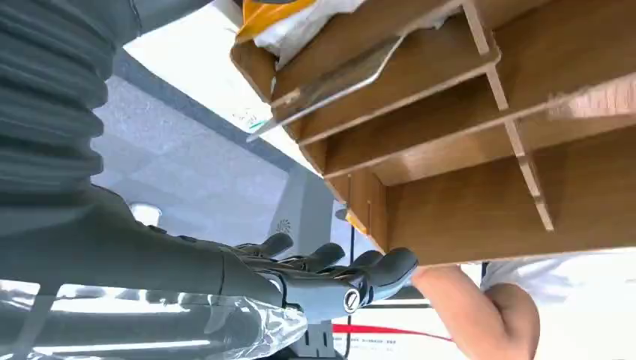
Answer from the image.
Could you estimate how far the spot at pixel x=230, y=190 is from the camera?
(1) 235 centimeters (2) 505 centimeters
Answer:
1
Depth to the spot at pixel x=142, y=120, please.
(1) 103 centimeters (2) 64 centimeters (3) 165 centimeters
Answer:
3
What's the z-distance of the spot at pixel x=479, y=197 from the camera?
(1) 4 centimeters (2) 11 centimeters (3) 7 centimeters (4) 20 centimeters
Answer:
4
Is the spot at pixel x=502, y=323 farther from the camera than the spot at pixel x=256, y=154, or is it the other way around?
(1) the spot at pixel x=256, y=154 (2) the spot at pixel x=502, y=323
Answer:
1
Between the spot at pixel x=433, y=31 and the spot at pixel x=275, y=184, which is nearer the lens?
(1) the spot at pixel x=433, y=31 (2) the spot at pixel x=275, y=184
Answer:
1
how far is the spot at pixel x=275, y=184 from the spot at pixel x=502, y=323 in real life
(1) 322 centimeters (2) 173 centimeters
Answer:
2
